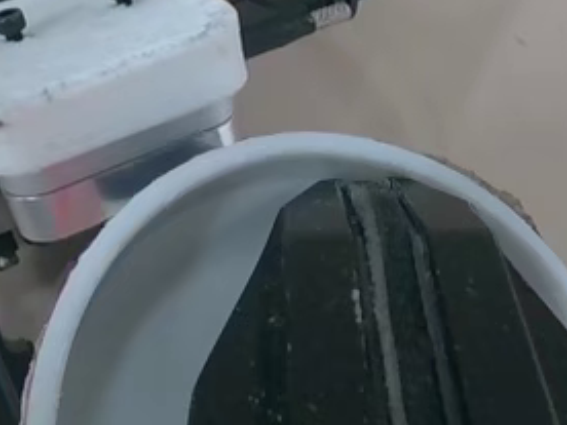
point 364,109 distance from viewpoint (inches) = 10
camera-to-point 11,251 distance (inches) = 7
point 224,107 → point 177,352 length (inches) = 2
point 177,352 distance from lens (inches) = 4
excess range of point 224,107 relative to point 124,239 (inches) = 2
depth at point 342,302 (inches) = 3
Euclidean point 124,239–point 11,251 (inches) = 4
